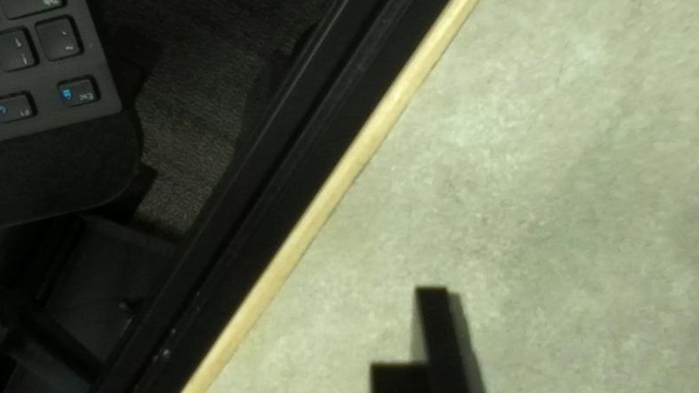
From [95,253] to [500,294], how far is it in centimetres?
97.4

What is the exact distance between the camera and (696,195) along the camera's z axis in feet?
0.801

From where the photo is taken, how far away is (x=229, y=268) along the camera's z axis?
253 millimetres

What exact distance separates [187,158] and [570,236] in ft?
3.234

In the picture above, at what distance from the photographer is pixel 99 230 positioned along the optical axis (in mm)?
1182

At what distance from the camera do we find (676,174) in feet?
0.793

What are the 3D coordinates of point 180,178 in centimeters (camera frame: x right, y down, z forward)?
(-21.6, -2.1, 120.8)

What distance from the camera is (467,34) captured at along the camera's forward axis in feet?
0.739

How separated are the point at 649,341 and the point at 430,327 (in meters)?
0.151

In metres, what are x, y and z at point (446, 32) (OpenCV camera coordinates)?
(0.023, -0.038, 0.226)

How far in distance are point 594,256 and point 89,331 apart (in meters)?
0.880

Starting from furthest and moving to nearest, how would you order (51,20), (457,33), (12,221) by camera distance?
1. (12,221)
2. (51,20)
3. (457,33)

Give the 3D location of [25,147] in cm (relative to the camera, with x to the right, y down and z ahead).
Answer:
(-14.1, -2.1, 41.0)

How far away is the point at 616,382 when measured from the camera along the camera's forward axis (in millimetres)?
268

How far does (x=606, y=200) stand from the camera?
0.801 feet

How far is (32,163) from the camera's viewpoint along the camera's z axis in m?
0.415

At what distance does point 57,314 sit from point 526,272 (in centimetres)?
89.5

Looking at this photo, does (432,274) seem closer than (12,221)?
Yes

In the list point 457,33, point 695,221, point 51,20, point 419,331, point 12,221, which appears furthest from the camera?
point 12,221

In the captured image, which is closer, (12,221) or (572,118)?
(572,118)

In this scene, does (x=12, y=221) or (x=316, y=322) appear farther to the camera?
(x=12, y=221)

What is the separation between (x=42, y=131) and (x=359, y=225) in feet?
0.692

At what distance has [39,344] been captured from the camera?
0.395m
